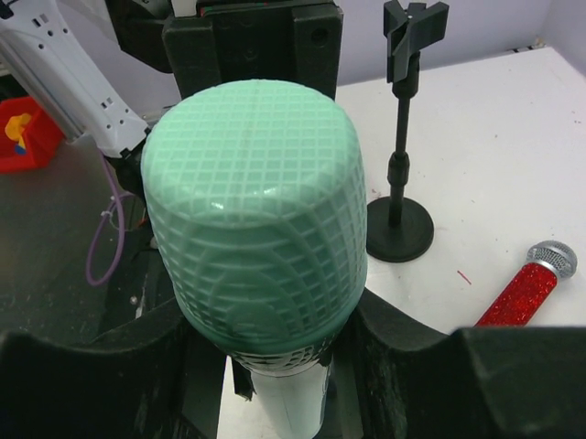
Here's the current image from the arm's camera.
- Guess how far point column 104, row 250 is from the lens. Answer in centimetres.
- around 59.3 centimetres
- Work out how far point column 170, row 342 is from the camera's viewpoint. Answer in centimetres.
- around 7.3 centimetres
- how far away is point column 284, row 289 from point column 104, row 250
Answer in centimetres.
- around 61.6 centimetres
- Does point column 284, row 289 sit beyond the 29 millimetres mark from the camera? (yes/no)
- yes
